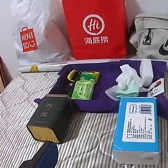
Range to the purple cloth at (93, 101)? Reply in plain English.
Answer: In this image, the depth of the purple cloth at (93, 101) is roughly 46.3 centimeters.
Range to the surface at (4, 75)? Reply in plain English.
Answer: In this image, the depth of the surface at (4, 75) is roughly 108.8 centimeters.
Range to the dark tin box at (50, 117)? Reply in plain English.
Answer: In this image, the depth of the dark tin box at (50, 117) is roughly 40.7 centimeters.
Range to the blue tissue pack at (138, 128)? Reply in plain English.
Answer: In this image, the depth of the blue tissue pack at (138, 128) is roughly 32.6 centimeters.
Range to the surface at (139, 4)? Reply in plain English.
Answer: In this image, the depth of the surface at (139, 4) is roughly 64.7 centimeters.
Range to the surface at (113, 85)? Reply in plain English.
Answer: In this image, the depth of the surface at (113, 85) is roughly 55.6 centimeters.
